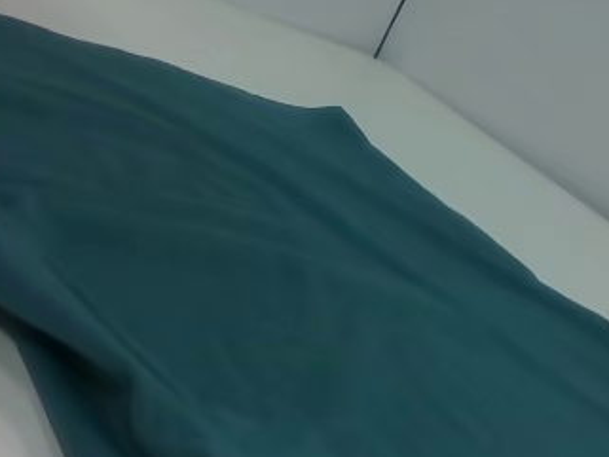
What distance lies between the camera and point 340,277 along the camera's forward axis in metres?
0.605

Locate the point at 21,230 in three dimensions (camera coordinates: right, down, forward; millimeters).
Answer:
(-114, 1, 469)

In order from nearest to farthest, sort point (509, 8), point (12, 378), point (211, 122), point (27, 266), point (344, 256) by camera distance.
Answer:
point (12, 378) < point (27, 266) < point (344, 256) < point (211, 122) < point (509, 8)

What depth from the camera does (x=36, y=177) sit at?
0.532m

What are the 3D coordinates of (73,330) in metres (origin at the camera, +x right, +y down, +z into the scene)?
(-0.081, 0.036, 0.403)

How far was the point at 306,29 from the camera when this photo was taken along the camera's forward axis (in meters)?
1.292

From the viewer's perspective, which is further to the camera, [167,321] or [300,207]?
[300,207]

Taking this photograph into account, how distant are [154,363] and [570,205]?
75.3 centimetres

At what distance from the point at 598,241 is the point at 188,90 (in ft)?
1.333

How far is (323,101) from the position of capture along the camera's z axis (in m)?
1.012

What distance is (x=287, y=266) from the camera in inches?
22.83

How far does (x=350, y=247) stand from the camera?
668 millimetres

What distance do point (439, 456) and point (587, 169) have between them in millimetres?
741

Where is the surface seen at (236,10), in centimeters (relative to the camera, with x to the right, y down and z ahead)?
(-7.0, -22.4, 120.4)

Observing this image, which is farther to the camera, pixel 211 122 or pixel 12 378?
pixel 211 122

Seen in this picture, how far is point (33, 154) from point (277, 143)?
260mm

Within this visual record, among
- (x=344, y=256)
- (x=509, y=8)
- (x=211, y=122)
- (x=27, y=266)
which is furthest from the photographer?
(x=509, y=8)

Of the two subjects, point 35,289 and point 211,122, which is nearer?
point 35,289

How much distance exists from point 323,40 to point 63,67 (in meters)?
0.616

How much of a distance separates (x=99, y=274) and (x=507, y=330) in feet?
0.882

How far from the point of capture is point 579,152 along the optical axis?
1162 mm

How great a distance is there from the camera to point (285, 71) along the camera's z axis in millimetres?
1052

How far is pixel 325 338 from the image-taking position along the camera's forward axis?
1.697ft
